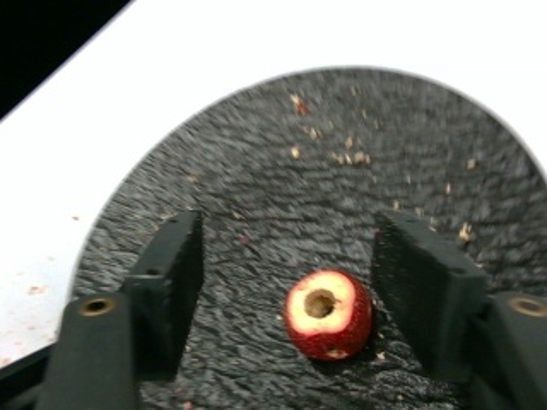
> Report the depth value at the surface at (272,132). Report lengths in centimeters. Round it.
Depth: 21 cm.
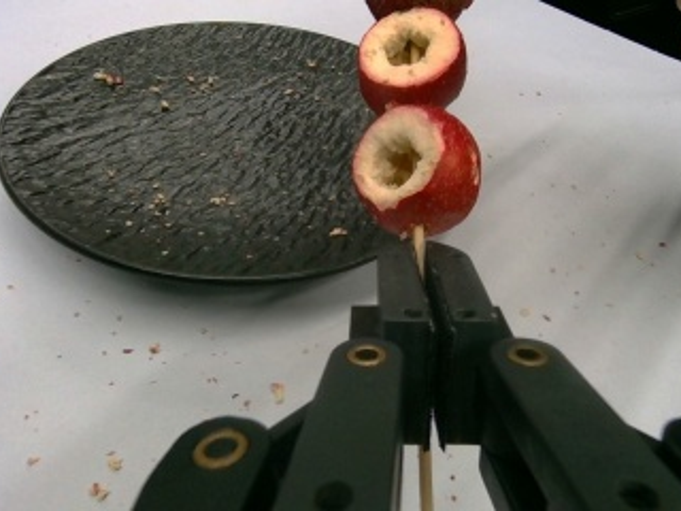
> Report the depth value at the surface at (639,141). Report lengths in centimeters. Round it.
Depth: 30 cm.
